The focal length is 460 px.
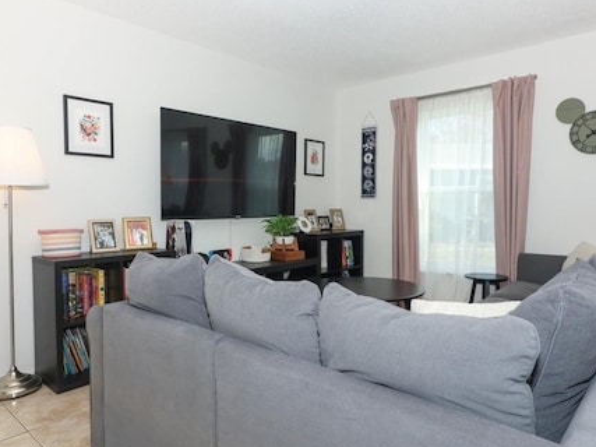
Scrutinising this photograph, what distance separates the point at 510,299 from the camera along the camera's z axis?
9.54 ft

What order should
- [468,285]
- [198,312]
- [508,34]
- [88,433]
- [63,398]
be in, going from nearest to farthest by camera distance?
1. [198,312]
2. [88,433]
3. [63,398]
4. [508,34]
5. [468,285]

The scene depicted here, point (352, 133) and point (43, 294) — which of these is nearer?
point (43, 294)

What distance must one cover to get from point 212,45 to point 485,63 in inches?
90.4

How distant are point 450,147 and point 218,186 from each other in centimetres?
210

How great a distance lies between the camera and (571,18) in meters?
3.11

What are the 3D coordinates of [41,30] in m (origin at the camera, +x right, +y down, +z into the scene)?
(-1.57, -1.18, 3.00)

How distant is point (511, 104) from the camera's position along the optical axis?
3.71m

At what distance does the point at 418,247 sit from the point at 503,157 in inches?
44.7

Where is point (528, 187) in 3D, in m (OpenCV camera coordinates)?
(1.88, -0.29, 3.64)

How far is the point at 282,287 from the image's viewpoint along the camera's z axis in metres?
1.32

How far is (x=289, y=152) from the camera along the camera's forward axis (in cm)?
446

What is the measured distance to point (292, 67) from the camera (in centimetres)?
437

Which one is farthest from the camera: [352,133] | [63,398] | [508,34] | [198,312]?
[352,133]

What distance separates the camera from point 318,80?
4762 mm

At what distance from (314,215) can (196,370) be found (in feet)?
11.3

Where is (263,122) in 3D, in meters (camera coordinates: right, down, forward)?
(-0.31, -0.93, 4.35)

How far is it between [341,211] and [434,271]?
1236 mm

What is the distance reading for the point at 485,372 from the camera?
85 centimetres

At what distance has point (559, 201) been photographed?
3530 millimetres

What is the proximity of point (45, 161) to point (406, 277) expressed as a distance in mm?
3083

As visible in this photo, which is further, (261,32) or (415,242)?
(415,242)

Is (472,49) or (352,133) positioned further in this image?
(352,133)
